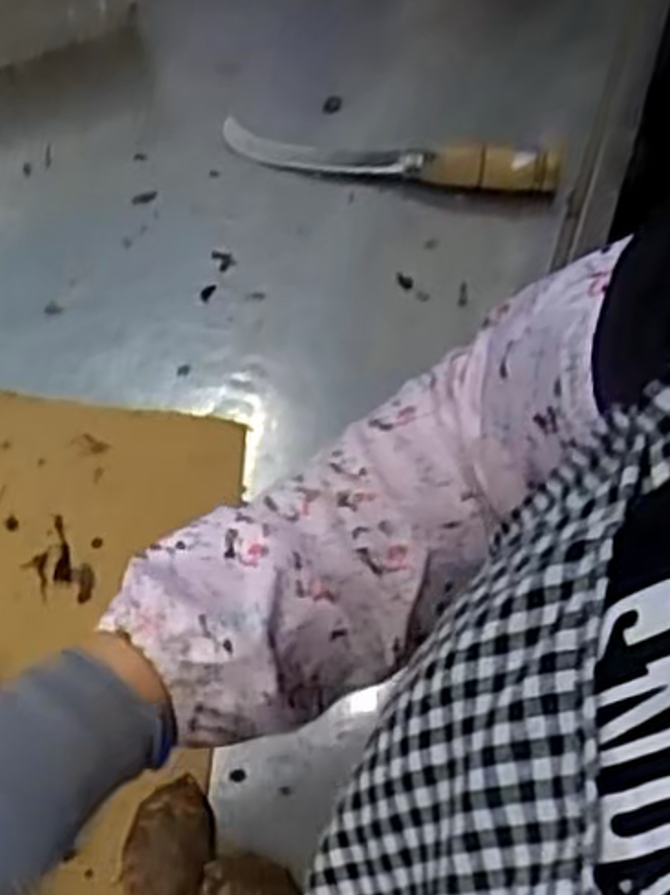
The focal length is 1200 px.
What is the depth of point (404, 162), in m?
0.741
